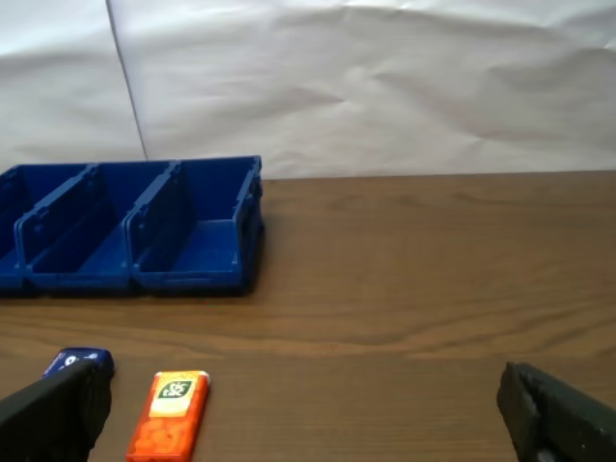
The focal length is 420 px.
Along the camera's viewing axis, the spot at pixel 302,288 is 0.397m out.
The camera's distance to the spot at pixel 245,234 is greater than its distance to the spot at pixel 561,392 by 0.301m.
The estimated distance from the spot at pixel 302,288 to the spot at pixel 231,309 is 0.069m.
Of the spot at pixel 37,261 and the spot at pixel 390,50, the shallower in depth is the spot at pixel 37,261.
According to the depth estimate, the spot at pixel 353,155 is 0.546m from the camera.
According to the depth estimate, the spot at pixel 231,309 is 0.373m from the camera.
